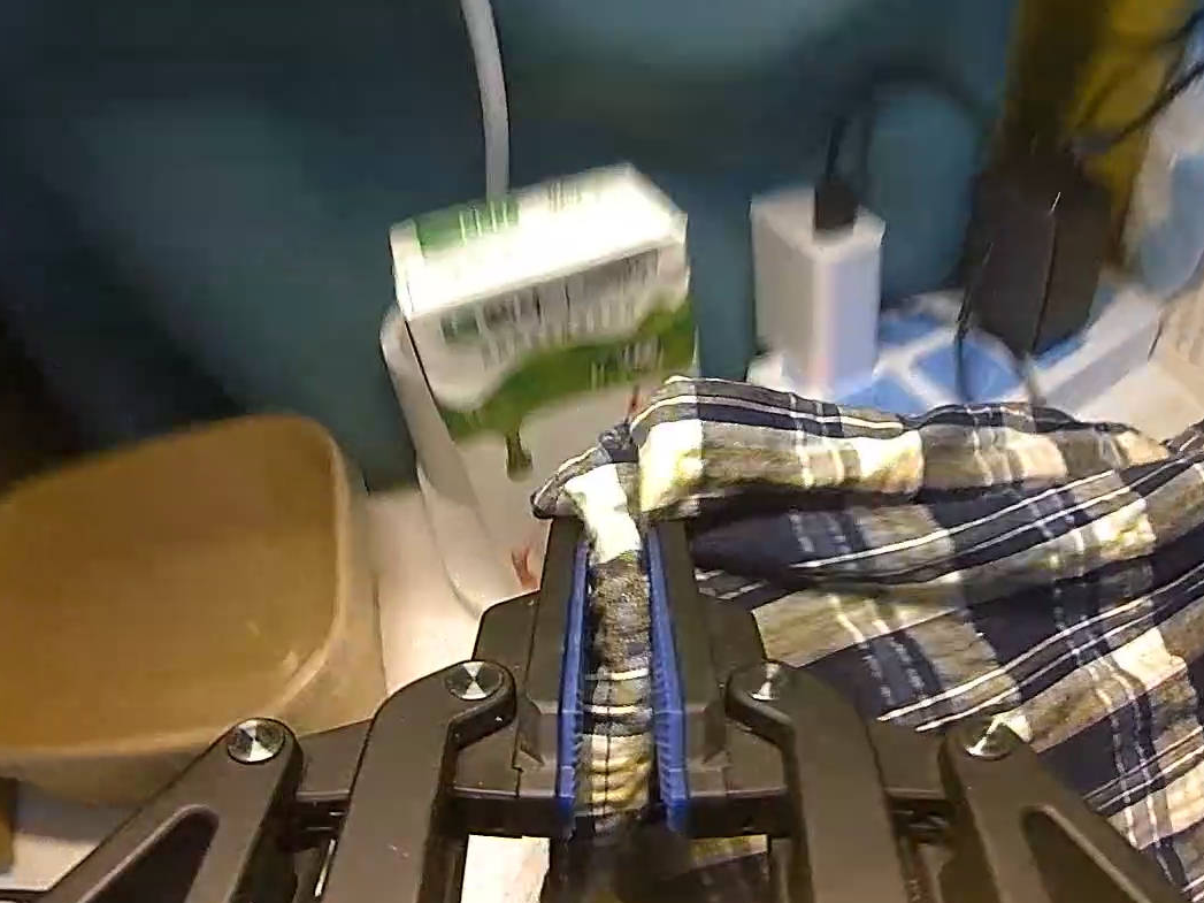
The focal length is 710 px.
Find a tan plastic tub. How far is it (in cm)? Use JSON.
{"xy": [163, 591], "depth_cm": 16.3}
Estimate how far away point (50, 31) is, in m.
0.126
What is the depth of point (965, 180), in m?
0.216
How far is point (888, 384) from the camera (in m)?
0.236
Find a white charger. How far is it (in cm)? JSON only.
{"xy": [815, 275], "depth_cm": 21.7}
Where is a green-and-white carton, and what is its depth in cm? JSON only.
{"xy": [546, 306], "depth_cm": 15.6}
